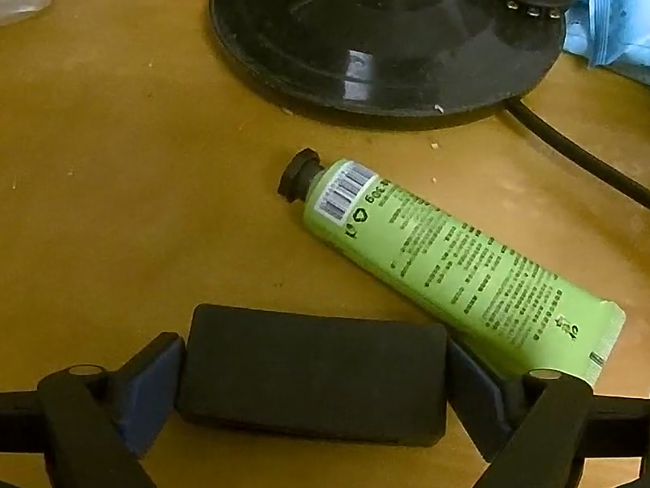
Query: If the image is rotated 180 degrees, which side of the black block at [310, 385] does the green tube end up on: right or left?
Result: left
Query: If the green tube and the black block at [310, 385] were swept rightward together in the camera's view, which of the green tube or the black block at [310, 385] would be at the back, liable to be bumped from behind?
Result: the black block
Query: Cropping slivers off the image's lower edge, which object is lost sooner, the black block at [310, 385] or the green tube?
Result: the black block
